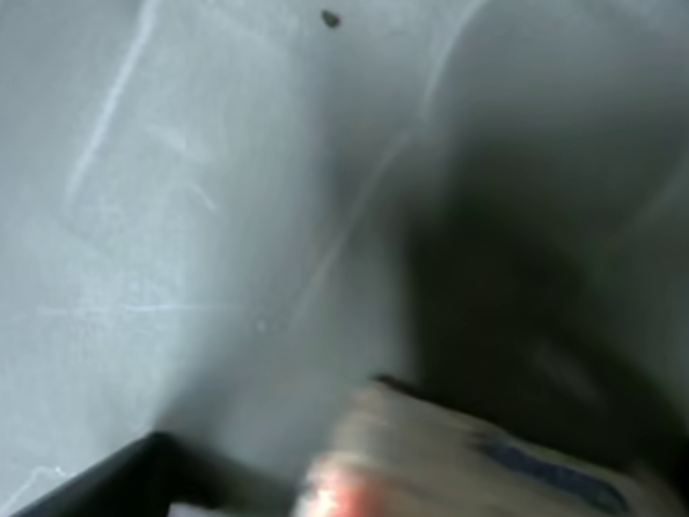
The gap from the gripper tips to the blurred box at column 500, row 486 is around 2.2 centimeters.
